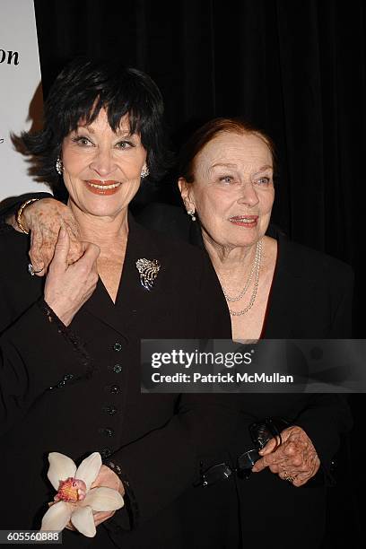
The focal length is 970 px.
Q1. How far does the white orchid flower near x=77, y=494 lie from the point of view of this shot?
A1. 133.5 cm

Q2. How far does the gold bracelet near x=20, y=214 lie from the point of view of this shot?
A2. 148.4 cm

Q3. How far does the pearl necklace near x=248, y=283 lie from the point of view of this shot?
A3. 184.8 cm

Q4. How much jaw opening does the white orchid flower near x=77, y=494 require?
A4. 10.6 cm

